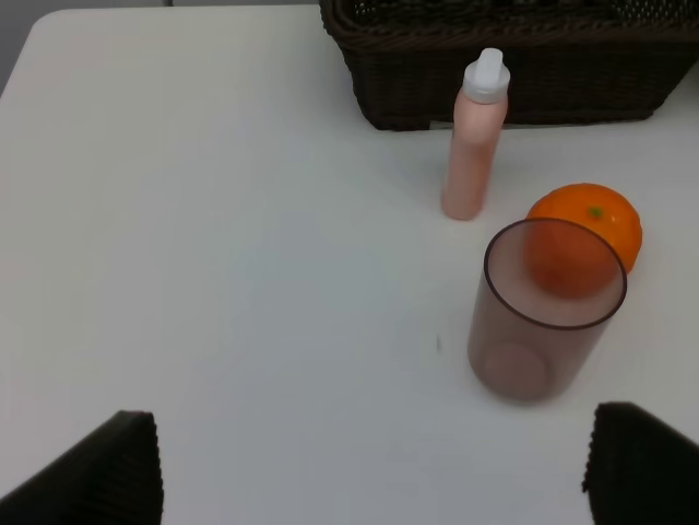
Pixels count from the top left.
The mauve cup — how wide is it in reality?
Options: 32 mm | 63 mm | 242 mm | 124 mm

63 mm

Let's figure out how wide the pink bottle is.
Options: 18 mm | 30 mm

30 mm

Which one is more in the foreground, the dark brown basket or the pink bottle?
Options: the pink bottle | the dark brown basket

the pink bottle

